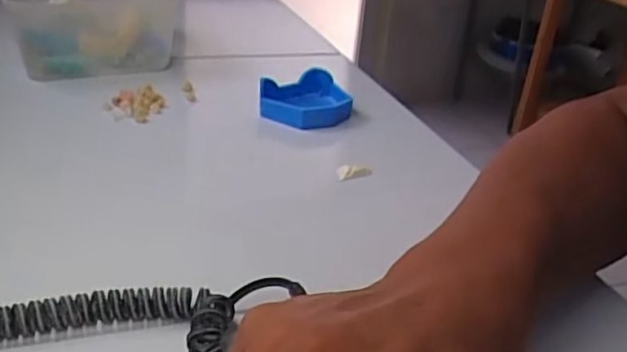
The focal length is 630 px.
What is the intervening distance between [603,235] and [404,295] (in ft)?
0.552

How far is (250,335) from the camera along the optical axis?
22.6cm

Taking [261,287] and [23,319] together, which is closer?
[23,319]

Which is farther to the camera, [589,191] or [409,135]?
[409,135]

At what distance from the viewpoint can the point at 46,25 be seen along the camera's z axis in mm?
561

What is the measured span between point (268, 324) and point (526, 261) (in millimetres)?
117

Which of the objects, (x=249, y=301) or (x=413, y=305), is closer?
(x=413, y=305)

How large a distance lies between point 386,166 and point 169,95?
20.8cm

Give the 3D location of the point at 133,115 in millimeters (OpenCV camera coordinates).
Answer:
(-149, -50, 517)

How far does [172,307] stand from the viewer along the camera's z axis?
0.310m

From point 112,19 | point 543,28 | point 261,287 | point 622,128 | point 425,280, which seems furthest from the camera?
point 543,28

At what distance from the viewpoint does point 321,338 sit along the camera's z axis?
0.636 ft

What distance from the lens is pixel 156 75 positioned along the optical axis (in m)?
0.610

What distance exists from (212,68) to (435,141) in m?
0.234

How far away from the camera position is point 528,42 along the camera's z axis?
7.075 feet

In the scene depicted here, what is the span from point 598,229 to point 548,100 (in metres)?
2.007

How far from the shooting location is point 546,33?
6.478 feet

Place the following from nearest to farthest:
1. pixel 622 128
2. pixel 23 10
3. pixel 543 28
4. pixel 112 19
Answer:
1. pixel 622 128
2. pixel 23 10
3. pixel 112 19
4. pixel 543 28

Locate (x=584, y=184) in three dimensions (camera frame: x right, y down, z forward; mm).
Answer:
(145, 5, 349)

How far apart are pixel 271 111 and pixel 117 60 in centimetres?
17.4

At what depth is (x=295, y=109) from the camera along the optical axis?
517mm

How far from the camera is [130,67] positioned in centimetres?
59.9

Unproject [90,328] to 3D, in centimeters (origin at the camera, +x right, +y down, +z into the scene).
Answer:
(-10.9, 7.5, 30.3)
